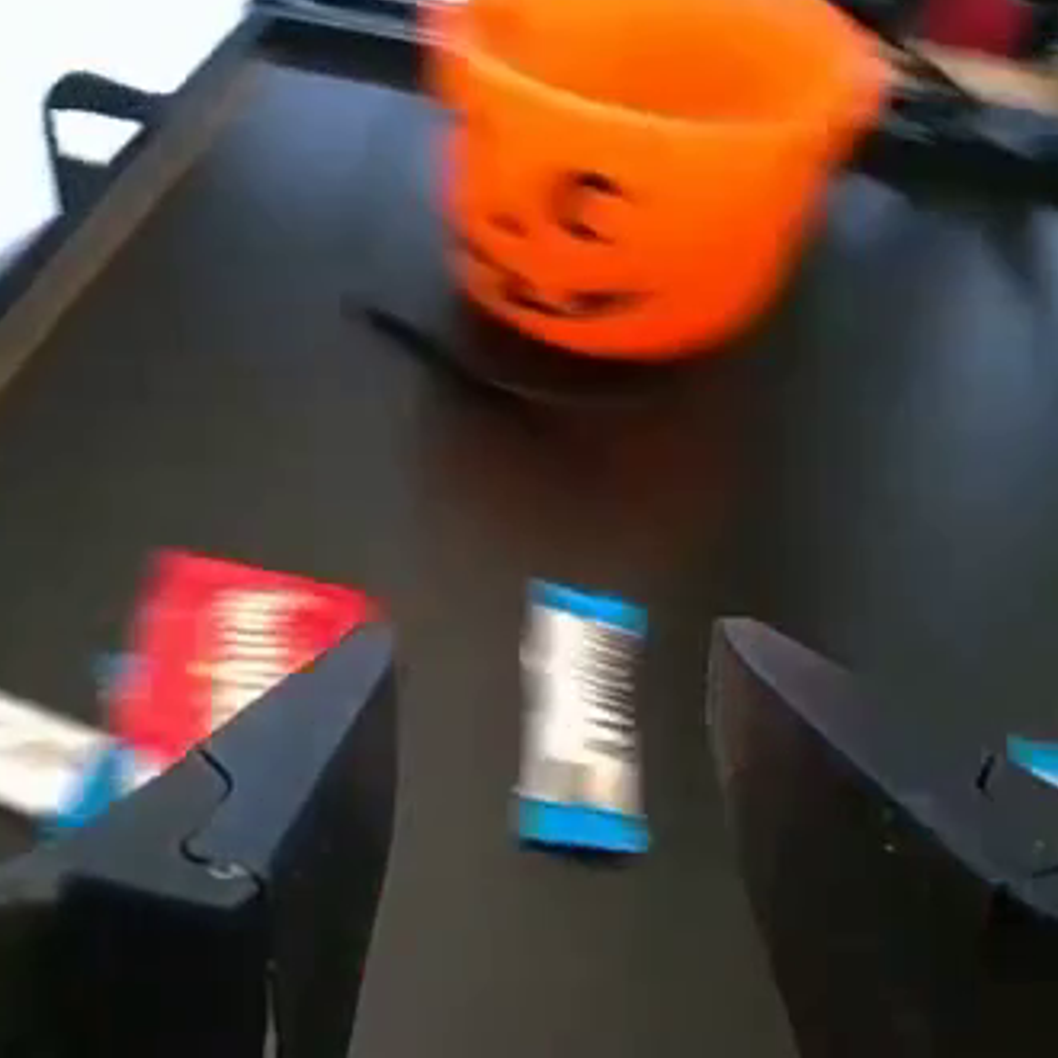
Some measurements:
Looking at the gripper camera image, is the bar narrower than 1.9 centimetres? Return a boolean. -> False
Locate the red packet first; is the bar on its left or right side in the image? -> Right
